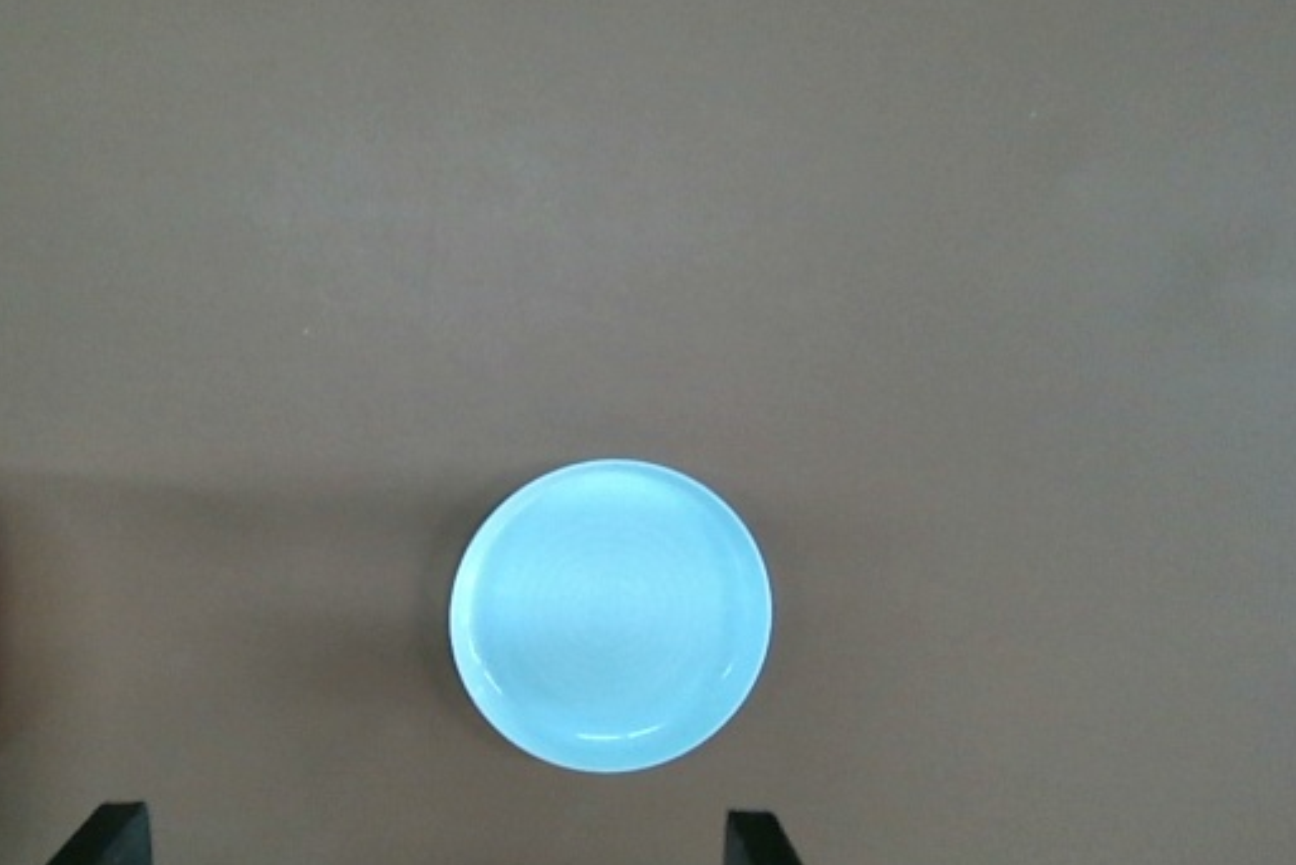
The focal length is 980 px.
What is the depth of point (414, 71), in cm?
53.4
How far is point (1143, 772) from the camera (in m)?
0.606
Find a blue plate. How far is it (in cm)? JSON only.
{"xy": [613, 593], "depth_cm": 57.1}
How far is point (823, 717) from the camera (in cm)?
59.2
